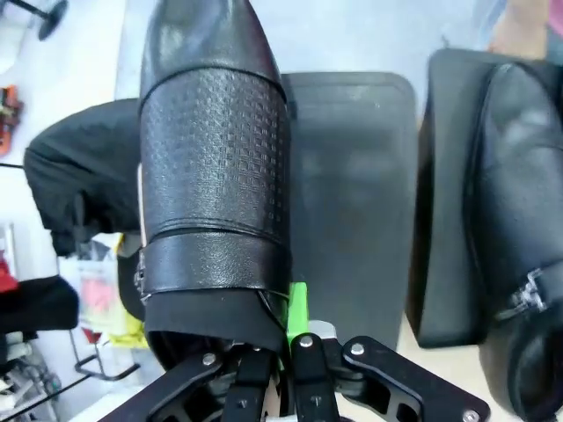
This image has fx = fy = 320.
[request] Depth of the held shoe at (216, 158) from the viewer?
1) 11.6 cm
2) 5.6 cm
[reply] 1
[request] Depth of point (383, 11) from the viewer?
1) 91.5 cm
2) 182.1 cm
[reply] 1
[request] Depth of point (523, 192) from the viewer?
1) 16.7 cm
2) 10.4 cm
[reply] 1
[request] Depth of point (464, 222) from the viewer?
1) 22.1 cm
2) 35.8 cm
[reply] 1
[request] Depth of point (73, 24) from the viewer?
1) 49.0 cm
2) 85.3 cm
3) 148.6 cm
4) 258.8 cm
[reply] 3
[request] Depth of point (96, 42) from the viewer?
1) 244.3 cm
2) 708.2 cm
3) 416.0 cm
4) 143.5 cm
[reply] 4
